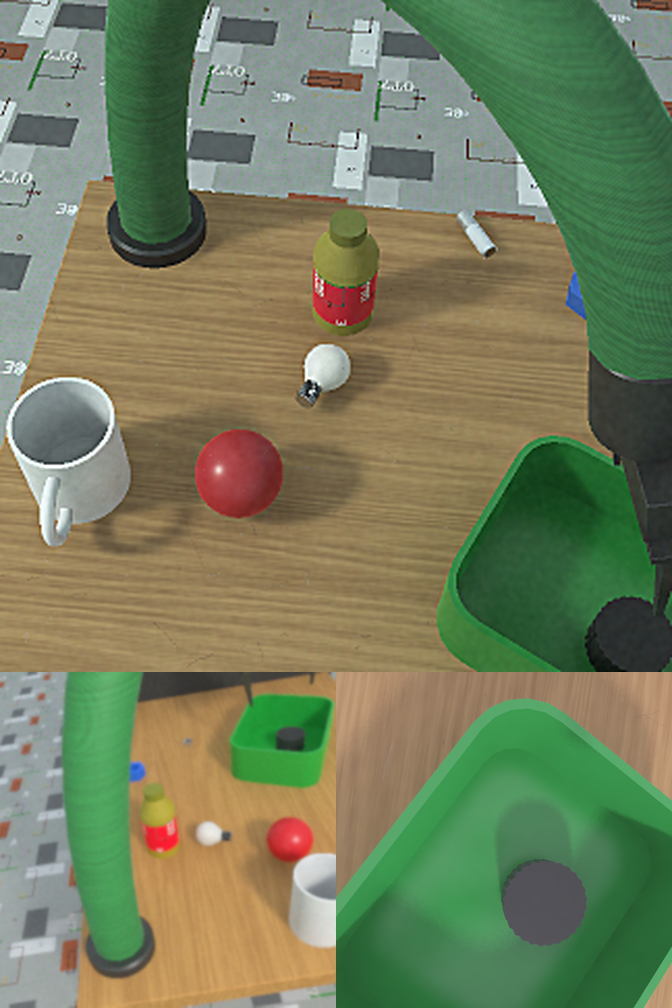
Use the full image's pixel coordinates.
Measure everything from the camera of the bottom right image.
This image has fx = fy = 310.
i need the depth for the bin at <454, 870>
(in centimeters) Looks like 22.8 centimeters.
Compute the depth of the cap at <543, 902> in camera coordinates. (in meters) Somewhere near 0.200 meters.
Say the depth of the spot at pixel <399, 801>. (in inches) 9.0 inches, roughly.
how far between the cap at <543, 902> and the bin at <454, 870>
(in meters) About 0.069 meters.
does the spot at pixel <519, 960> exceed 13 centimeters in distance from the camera Yes.
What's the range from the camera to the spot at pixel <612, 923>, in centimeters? I'd say 23.3 centimeters.
